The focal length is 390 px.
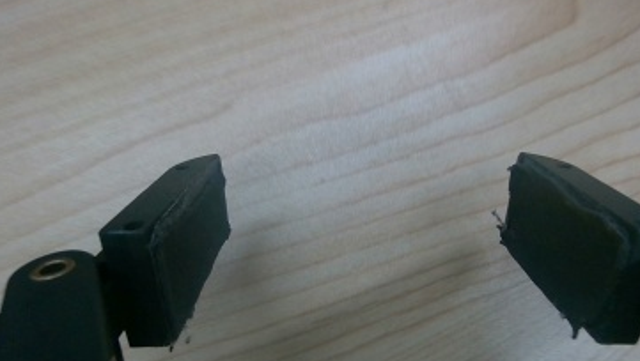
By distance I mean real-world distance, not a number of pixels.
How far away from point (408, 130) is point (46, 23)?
0.133 metres

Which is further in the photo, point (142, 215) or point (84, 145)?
point (84, 145)

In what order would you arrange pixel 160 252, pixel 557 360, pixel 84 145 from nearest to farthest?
pixel 160 252, pixel 557 360, pixel 84 145

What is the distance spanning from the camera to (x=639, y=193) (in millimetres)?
113

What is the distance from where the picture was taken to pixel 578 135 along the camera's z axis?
0.395 feet

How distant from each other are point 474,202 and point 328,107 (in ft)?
0.181

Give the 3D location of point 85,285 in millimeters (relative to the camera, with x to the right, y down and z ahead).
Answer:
(-38, 17, 63)

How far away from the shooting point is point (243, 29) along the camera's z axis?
0.455 ft

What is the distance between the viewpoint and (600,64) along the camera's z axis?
0.425ft

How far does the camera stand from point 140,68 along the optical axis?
13.4cm

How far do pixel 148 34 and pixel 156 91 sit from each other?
24 mm

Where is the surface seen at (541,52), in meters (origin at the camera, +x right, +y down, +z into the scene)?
(0.078, -0.045, 0.132)

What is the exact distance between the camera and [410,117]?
125 mm

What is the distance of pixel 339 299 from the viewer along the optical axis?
0.347 feet

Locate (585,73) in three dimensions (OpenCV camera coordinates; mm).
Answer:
(92, -37, 128)

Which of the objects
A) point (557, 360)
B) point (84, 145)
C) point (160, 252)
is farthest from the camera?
point (84, 145)

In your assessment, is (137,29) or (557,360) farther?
(137,29)

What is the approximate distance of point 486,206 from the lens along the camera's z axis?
11.3 cm

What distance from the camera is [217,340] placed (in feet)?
0.339

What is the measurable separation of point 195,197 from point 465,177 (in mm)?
79

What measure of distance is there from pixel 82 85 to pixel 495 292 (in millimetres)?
146

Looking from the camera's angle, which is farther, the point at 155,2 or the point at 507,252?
the point at 155,2

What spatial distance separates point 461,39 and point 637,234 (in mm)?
94
